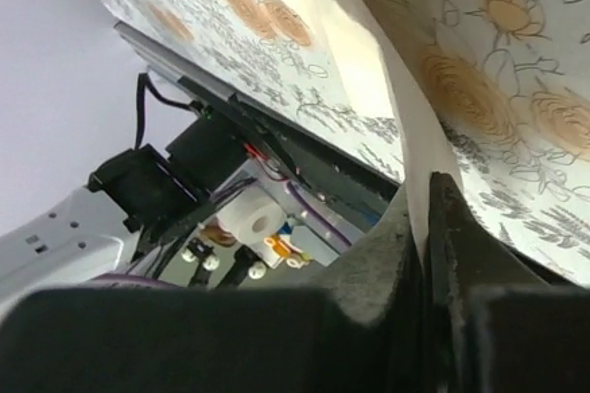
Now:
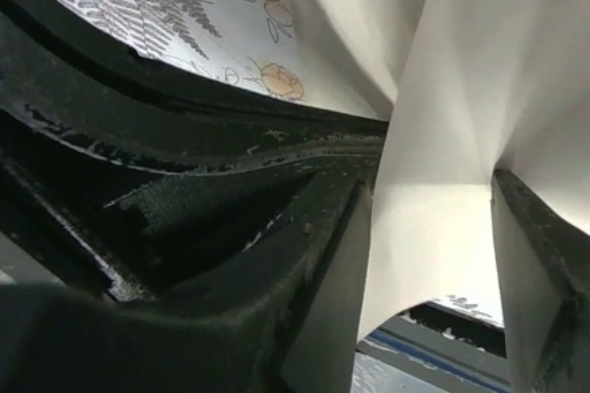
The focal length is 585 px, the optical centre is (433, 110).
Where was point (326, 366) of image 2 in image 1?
on the gripper
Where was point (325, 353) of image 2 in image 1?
on the gripper
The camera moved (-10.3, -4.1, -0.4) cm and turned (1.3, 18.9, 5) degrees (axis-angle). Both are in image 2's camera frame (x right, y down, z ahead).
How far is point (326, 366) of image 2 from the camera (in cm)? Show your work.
Same point in image 1: it moves with the camera, so can't triangulate
Estimated depth ≈ 9.0 cm
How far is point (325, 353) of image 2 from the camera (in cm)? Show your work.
Same point in image 1: it moves with the camera, so can't triangulate
Estimated depth ≈ 8.9 cm
